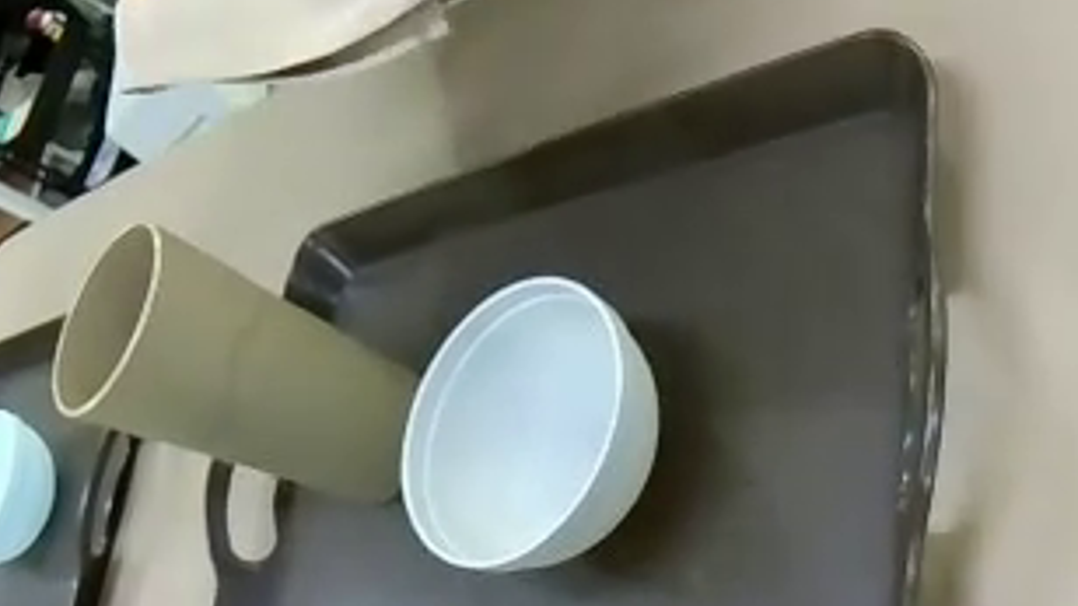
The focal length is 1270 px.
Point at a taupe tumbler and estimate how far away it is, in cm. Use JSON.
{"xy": [176, 355], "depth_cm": 48.2}
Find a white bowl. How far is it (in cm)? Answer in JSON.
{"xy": [533, 432], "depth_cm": 51.7}
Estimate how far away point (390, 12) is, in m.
0.49
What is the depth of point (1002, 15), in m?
0.45
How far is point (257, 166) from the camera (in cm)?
82.4
